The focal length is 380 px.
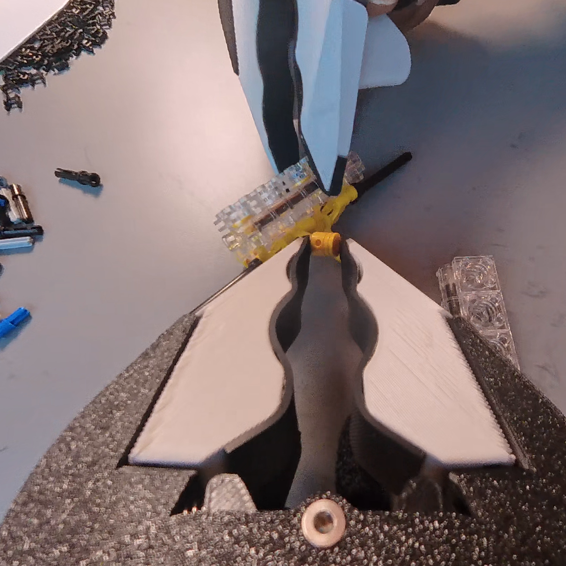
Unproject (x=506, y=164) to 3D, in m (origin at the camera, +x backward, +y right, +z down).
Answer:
(-0.185, 0.119, -0.063)

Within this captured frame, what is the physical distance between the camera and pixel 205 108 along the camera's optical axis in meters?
0.228

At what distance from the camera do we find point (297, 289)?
0.107 metres

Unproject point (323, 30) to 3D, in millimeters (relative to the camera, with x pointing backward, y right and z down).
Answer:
(-129, 15, -87)

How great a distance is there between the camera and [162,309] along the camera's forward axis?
0.179 m

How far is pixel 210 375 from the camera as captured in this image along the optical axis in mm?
82

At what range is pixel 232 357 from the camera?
0.086m

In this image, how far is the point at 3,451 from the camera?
0.163m

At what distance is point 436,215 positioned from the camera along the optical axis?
0.179m

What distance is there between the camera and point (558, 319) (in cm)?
15.0

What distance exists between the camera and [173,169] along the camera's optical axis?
8.36 inches

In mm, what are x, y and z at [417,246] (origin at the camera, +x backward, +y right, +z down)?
(-174, 65, -18)
